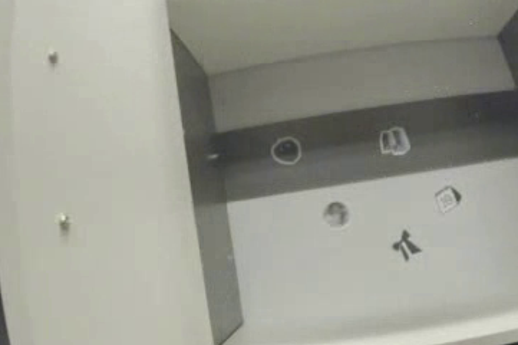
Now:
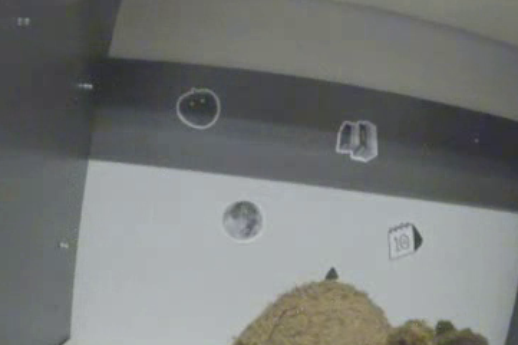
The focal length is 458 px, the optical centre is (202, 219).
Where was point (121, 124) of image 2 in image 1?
[240, 174]
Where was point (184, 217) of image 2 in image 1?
[297, 223]
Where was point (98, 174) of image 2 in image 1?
[235, 210]
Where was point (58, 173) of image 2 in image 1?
[212, 216]
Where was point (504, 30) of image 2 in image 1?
[471, 29]
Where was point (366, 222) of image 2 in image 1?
[418, 193]
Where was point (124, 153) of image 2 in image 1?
[247, 192]
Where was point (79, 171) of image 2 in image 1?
[223, 212]
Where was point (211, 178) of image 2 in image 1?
[308, 193]
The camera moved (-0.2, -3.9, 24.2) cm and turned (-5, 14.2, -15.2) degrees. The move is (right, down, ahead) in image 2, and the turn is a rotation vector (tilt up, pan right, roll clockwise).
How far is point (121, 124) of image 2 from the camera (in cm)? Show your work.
Same point in image 1: (240, 174)
Lens distortion: too large to triangulate
Depth by eye ~ 47.3 cm
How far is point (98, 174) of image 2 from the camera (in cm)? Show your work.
Same point in image 1: (235, 210)
Lens distortion: too large to triangulate
Depth by eye ~ 47.3 cm
